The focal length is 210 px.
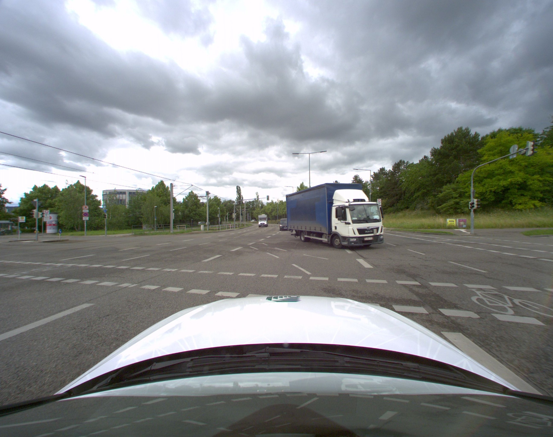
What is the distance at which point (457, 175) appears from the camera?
3761cm

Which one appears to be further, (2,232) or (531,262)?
(2,232)

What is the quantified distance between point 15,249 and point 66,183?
108 feet

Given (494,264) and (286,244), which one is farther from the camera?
(286,244)

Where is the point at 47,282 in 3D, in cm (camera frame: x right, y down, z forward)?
(-641, 178, 570)

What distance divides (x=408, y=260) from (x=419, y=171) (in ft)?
159

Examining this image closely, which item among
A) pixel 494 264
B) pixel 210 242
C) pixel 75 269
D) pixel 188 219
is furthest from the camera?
pixel 188 219

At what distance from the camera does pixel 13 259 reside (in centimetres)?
1032

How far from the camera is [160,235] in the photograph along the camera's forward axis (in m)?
28.9

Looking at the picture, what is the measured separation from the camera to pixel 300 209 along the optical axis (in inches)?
586

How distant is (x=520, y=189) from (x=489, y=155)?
282 inches

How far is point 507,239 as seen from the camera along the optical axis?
44.8 feet

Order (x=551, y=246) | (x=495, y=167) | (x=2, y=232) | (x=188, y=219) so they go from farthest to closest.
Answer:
(x=188, y=219), (x=2, y=232), (x=495, y=167), (x=551, y=246)

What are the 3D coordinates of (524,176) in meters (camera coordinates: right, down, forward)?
(31.98, -5.27, 27.12)

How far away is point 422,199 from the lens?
49077 mm

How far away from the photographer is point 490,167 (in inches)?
1182

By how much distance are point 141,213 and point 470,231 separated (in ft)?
197

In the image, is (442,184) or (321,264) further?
(442,184)

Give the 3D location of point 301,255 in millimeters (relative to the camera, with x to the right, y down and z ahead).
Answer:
(933, 1690, 9272)

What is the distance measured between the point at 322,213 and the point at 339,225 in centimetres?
156

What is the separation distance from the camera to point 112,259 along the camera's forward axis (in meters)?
9.31

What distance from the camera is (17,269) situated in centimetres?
791

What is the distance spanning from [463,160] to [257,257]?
165 feet
